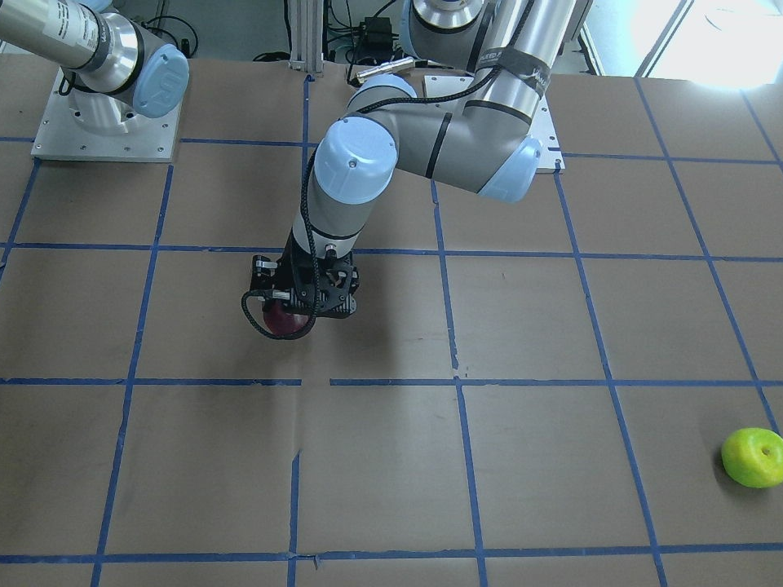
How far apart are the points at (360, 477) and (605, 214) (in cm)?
65.9
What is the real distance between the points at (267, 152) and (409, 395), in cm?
53.8
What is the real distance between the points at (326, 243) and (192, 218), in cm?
44.9
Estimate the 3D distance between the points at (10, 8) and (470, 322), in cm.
74.7
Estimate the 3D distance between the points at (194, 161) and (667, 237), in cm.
87.5
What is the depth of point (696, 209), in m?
1.057
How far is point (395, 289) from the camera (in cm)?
94.2
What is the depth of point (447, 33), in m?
0.940
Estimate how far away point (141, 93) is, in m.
0.862
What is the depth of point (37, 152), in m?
1.041
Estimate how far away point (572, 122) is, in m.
1.157
